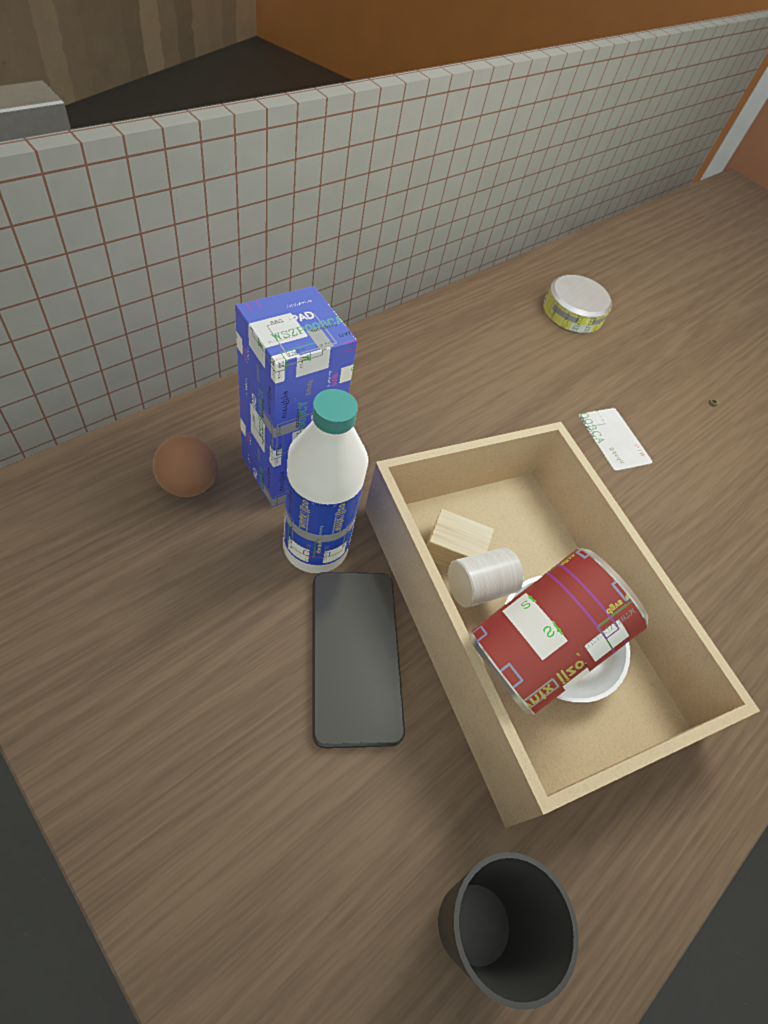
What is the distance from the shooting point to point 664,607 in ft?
1.690

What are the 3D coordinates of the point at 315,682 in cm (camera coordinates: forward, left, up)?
(48.2, 5.5, -13.7)

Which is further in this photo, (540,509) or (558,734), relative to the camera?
(540,509)

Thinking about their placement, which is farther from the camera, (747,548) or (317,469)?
(747,548)

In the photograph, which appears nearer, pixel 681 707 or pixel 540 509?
pixel 681 707

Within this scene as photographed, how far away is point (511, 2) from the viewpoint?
8.580 ft

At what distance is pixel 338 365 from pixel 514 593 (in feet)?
0.796

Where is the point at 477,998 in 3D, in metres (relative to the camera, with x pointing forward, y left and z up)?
(0.394, -0.061, -0.319)

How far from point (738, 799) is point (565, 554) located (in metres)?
0.247

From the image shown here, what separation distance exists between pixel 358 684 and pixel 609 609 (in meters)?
0.204

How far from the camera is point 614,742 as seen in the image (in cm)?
50.1

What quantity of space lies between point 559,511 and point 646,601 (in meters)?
0.129

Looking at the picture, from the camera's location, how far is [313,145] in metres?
0.598

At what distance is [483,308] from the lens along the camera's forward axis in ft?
2.634

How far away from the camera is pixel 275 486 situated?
54.9cm

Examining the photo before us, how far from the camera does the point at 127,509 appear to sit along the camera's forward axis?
1.803ft

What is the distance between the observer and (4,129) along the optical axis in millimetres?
1330
